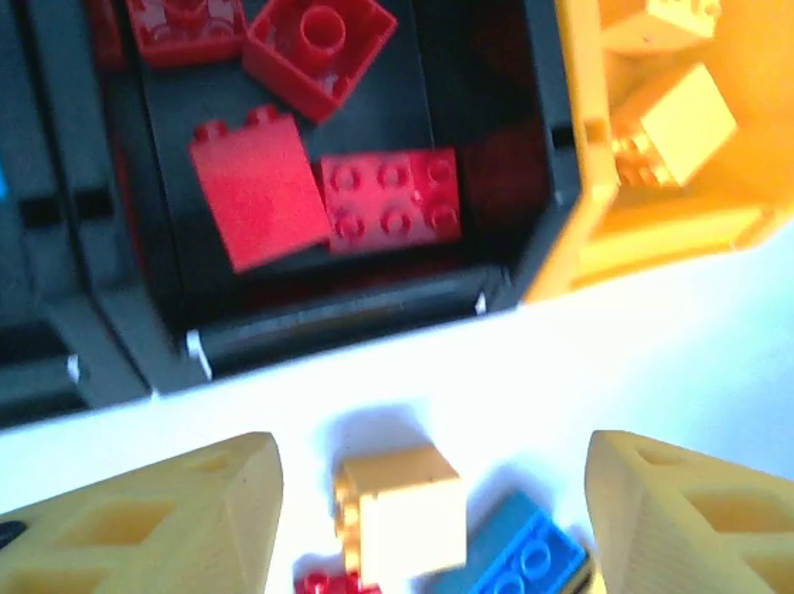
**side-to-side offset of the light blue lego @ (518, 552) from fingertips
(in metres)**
0.04 metres to the right.

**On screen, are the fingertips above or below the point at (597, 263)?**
Below.

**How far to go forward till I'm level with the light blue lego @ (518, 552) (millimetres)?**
77 millimetres.

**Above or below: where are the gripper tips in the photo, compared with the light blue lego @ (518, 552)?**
Above.

